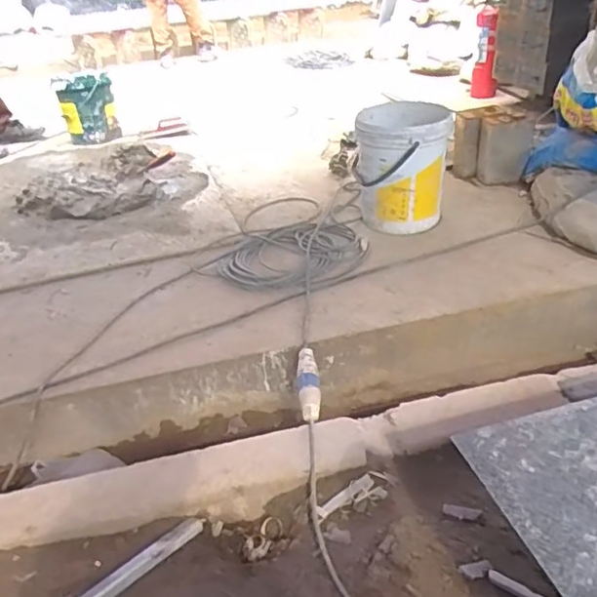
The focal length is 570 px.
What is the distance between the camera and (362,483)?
3.508 feet

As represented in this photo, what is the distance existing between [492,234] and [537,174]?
46.7cm

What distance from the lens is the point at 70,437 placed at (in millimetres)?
1434

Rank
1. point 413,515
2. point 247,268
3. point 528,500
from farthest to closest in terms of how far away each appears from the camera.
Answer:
point 247,268 → point 413,515 → point 528,500

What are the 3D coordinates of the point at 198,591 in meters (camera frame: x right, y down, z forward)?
(-0.163, 0.477, 0.936)

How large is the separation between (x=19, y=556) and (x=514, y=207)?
1.762 meters

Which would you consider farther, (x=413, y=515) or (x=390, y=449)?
(x=390, y=449)

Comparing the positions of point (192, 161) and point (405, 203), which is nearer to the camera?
point (405, 203)

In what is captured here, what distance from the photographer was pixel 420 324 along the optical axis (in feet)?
4.914

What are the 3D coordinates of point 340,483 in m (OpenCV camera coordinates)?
(0.079, 0.342, 1.065)

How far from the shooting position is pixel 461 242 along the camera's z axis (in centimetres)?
182.6

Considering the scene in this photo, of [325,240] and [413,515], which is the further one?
[325,240]

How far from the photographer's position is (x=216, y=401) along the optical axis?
148.5 cm

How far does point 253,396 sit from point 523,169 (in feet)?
4.605

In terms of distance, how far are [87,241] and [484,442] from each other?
63.76 inches

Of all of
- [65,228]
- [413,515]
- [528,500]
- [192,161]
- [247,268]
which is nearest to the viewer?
[528,500]

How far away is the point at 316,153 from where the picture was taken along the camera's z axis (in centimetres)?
271.1

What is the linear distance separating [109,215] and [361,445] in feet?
5.056

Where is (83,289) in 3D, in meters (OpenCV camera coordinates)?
(-0.663, -0.029, 1.773)

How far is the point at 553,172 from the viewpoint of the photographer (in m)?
2.076

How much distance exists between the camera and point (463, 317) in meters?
1.524

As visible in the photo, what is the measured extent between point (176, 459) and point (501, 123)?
1710 millimetres

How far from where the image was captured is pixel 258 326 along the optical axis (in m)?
1.537
